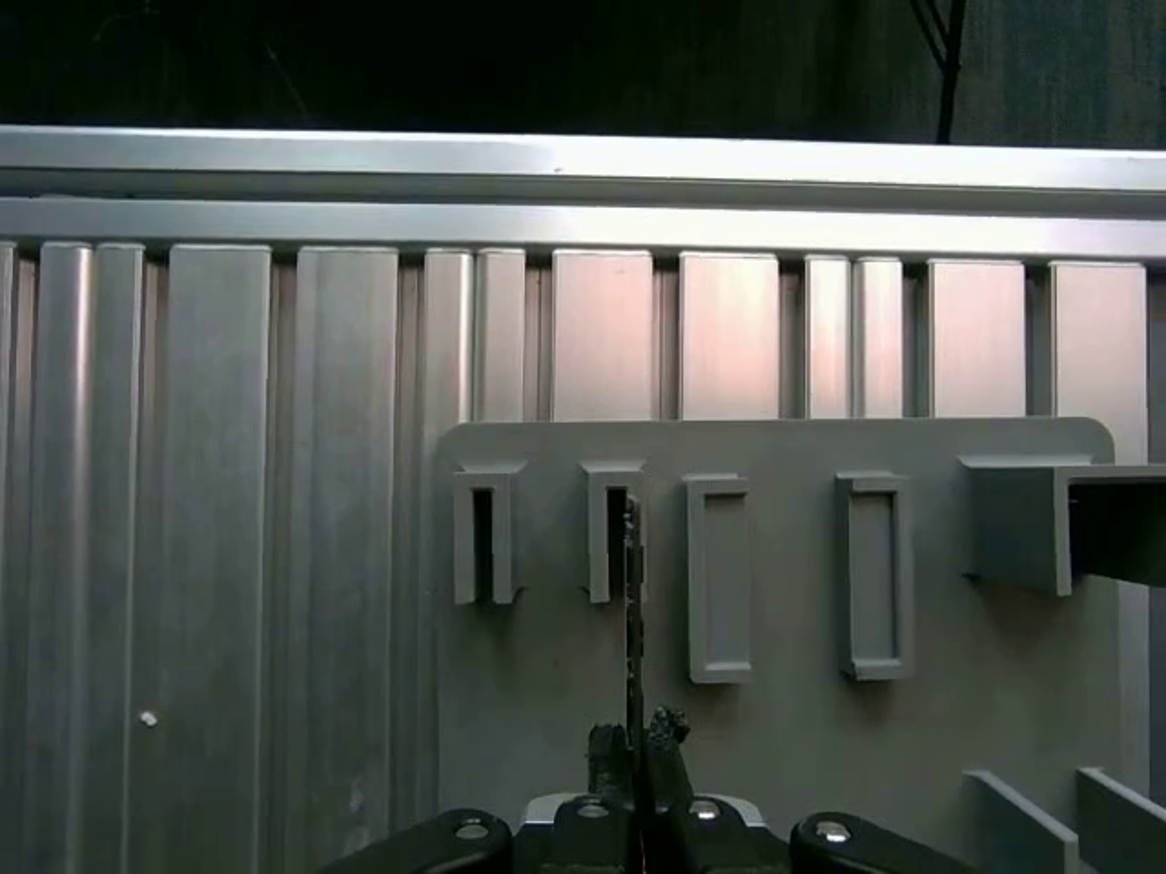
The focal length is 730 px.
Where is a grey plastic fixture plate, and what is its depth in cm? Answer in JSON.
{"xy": [1006, 692], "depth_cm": 21.7}
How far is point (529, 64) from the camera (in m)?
1.059
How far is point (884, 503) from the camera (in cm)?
20.9
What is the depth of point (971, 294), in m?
0.227
